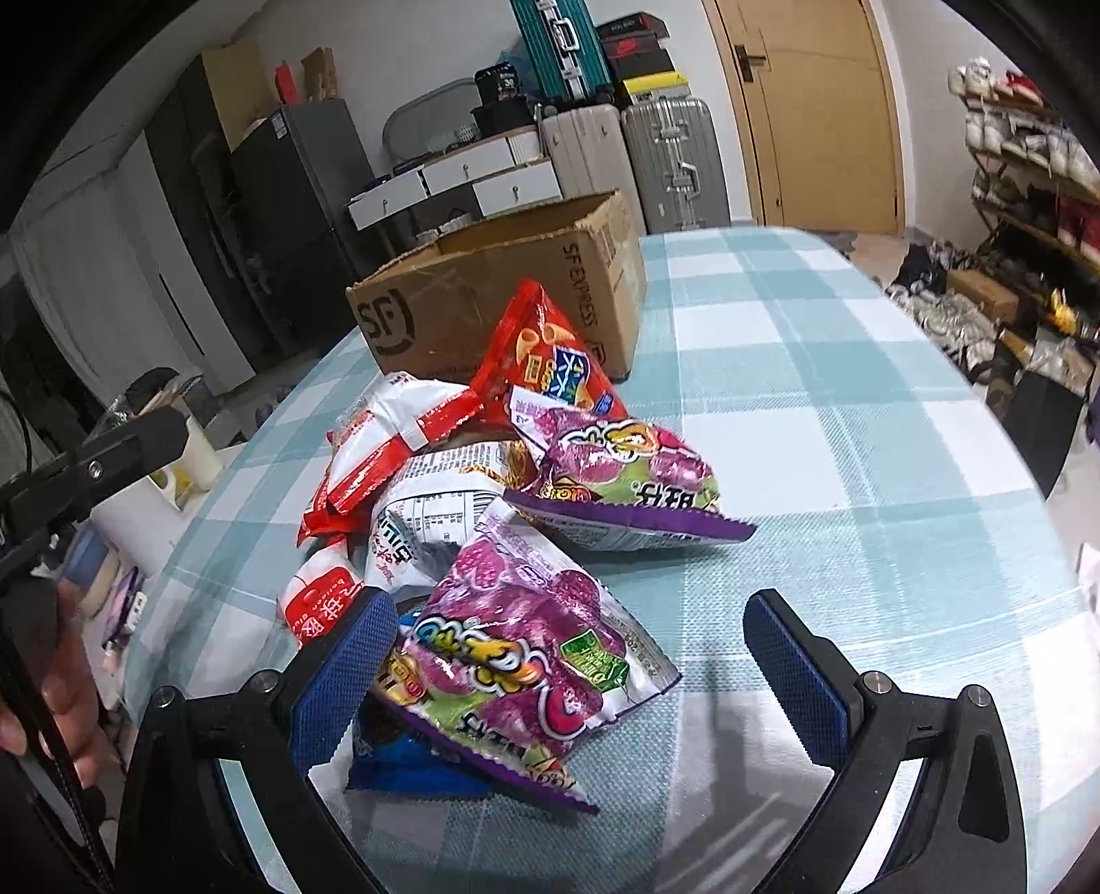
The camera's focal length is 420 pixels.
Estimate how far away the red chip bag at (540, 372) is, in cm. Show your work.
Real size ≈ 7.1 cm
Endpoints: (479, 417), (582, 343)
Apparent size = sqrt((582 - 479)^2 + (417 - 343)^2) = 127 px
Distance from the camera = focal length * real size / apparent size = 420 * 7.1 / 127 = 23.5 cm
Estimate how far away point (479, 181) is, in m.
1.57
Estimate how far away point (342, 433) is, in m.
0.20
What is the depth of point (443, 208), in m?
1.81
